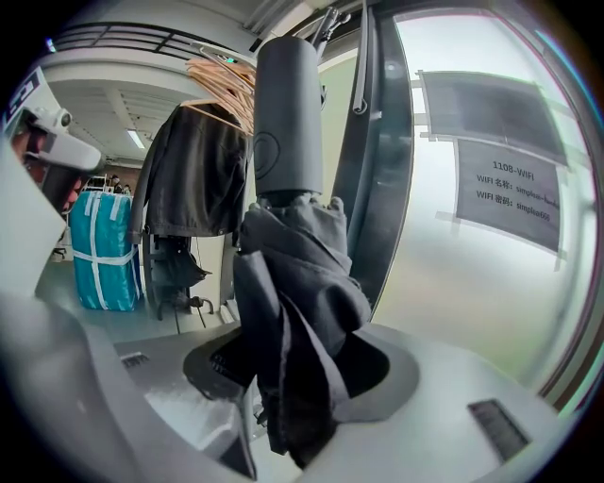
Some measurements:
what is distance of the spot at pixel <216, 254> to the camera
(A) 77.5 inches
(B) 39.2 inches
B
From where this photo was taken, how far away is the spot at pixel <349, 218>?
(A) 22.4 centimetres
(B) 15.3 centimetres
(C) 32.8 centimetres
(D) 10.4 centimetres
C
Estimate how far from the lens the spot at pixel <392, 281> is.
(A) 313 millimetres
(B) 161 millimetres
A
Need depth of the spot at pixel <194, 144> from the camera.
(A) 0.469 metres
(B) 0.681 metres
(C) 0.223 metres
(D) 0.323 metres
A
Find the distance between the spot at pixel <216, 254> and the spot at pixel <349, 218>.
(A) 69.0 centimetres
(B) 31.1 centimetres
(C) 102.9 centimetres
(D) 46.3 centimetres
C
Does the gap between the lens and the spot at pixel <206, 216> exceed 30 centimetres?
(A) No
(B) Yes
B
